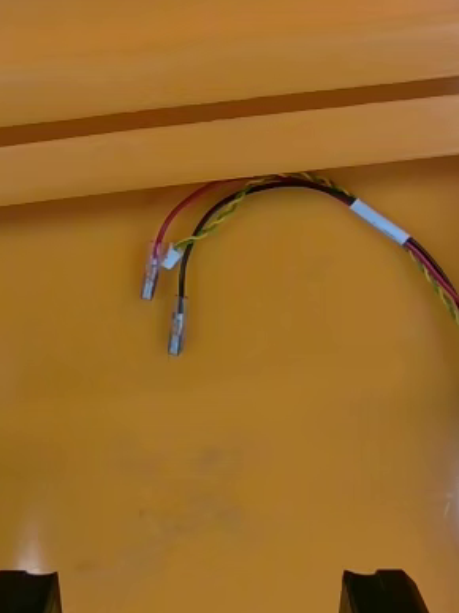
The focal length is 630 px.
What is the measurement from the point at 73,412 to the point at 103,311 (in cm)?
4.4

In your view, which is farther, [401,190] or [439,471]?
[439,471]

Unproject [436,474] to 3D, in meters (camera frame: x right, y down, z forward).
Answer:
(0.084, 0.068, 0.261)

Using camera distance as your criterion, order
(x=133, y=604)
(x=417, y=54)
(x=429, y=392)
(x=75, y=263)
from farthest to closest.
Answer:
(x=133, y=604) > (x=429, y=392) > (x=75, y=263) > (x=417, y=54)

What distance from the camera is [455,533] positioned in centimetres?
26.9

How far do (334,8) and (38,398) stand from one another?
0.179m

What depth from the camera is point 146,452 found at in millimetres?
252

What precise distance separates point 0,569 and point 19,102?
0.204 meters

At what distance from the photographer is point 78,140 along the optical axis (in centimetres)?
15.5

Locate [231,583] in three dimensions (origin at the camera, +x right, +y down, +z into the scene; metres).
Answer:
(0.001, 0.119, 0.272)

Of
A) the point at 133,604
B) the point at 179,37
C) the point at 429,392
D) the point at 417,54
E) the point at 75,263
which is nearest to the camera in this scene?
the point at 417,54

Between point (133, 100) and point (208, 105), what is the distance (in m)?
0.019

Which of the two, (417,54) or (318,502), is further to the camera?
(318,502)

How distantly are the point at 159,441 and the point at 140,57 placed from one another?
0.152 m

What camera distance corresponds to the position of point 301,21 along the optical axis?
0.685 feet

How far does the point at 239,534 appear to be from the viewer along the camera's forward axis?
26.5cm

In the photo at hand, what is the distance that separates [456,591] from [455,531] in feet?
0.101

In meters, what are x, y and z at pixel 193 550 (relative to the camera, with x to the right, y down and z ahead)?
(-0.015, 0.103, 0.266)

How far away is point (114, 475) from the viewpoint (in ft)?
0.834

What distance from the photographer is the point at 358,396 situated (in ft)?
0.818

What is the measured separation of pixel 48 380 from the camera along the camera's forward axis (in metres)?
0.241

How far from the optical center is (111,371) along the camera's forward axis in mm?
241

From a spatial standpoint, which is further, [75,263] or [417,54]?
[75,263]
